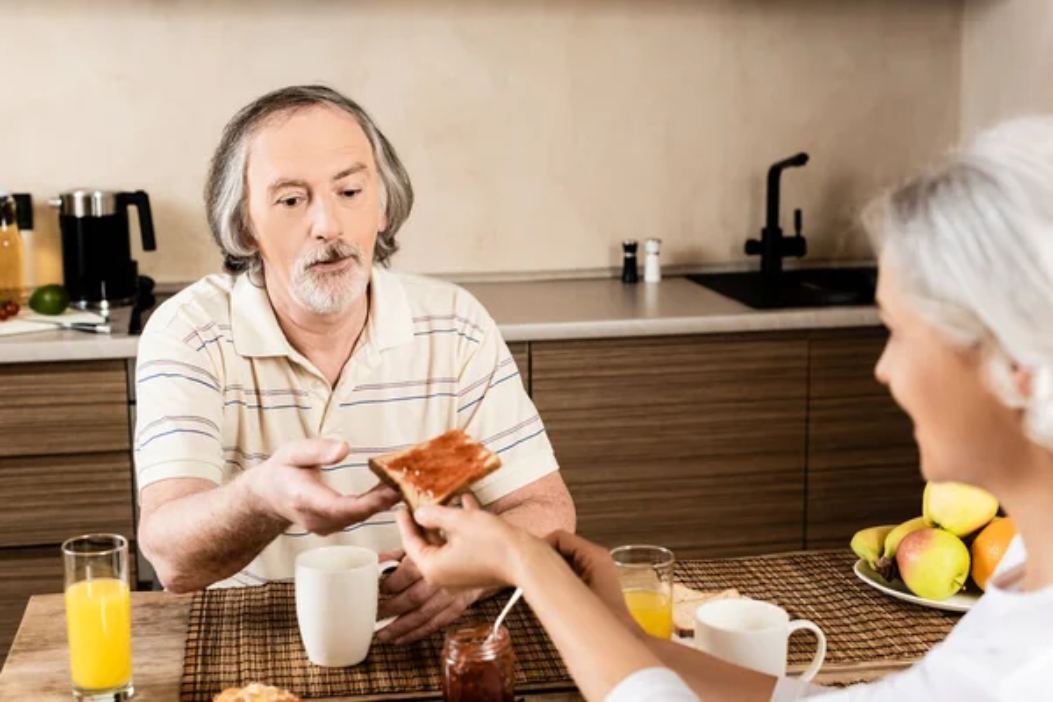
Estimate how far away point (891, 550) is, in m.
1.805
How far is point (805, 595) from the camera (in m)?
1.759
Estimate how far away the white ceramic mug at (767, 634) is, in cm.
151.0
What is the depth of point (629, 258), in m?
3.678
